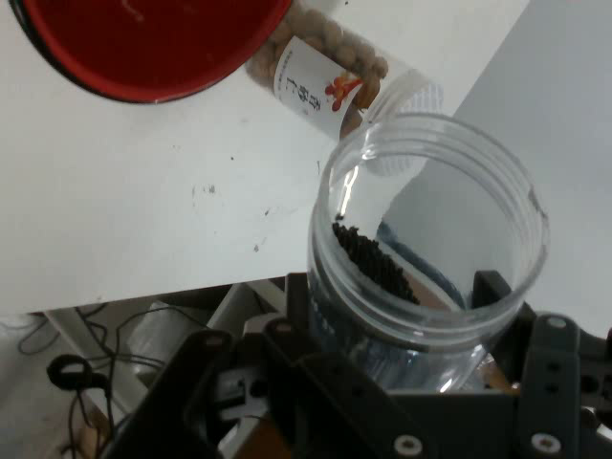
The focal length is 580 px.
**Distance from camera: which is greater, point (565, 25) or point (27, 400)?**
point (27, 400)

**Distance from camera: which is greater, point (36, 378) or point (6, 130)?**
point (36, 378)

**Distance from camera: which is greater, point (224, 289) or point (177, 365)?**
point (224, 289)

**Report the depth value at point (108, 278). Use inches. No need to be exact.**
approximately 17 in

